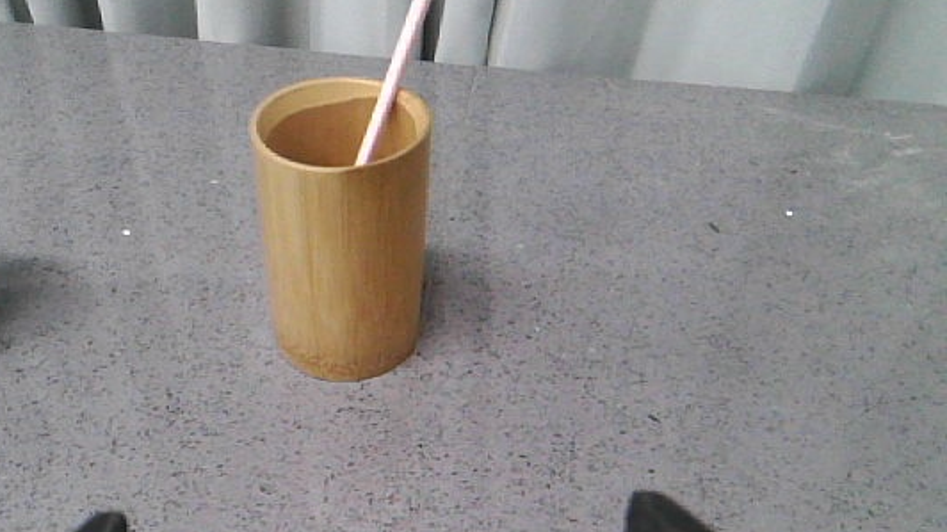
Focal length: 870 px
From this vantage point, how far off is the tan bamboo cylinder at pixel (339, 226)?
approximately 14.8 inches
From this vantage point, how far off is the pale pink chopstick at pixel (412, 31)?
approximately 15.8 inches
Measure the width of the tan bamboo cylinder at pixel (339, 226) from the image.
approximately 3.0 inches
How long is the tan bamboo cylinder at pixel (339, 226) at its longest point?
approximately 5.8 inches
